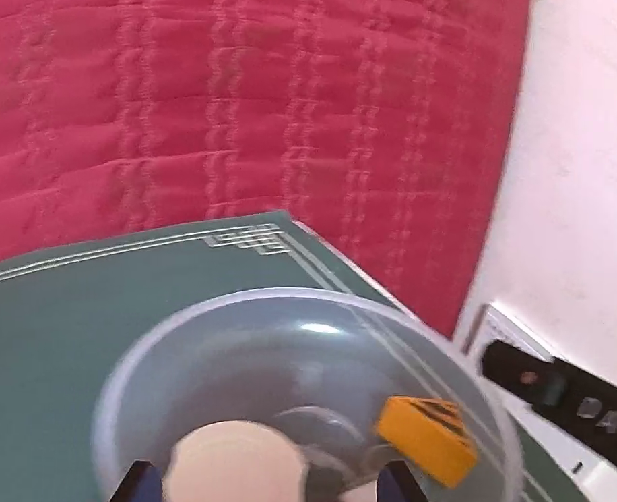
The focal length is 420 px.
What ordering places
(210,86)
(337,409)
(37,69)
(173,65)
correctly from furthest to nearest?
(210,86)
(173,65)
(37,69)
(337,409)

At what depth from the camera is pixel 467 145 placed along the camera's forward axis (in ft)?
2.202

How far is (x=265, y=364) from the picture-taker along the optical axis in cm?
26.2

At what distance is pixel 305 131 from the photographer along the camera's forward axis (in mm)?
513

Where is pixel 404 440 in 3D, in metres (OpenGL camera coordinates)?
(0.055, -0.102, -0.208)

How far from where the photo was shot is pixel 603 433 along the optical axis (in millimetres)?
82

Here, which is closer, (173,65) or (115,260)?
(115,260)

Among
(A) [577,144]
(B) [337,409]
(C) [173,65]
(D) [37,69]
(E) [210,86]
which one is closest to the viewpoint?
(B) [337,409]

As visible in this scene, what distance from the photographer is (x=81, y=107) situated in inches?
14.31

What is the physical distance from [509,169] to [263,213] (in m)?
0.544

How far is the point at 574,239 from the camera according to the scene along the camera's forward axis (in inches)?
26.45

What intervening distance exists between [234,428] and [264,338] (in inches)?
3.52

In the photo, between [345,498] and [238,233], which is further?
[238,233]

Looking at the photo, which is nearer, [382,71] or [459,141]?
[382,71]

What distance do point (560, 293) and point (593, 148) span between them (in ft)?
0.952

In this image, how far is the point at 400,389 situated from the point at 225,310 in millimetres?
128

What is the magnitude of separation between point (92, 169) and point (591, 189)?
0.772 meters

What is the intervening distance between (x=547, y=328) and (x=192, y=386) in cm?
76.2

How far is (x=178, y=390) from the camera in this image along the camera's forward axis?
22.1 cm

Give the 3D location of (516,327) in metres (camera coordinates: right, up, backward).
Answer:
(0.443, -0.138, -0.794)

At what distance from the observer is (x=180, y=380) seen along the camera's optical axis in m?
0.225

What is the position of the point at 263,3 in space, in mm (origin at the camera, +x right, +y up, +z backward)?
(-43, 290, -415)

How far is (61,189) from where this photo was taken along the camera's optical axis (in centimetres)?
38.1
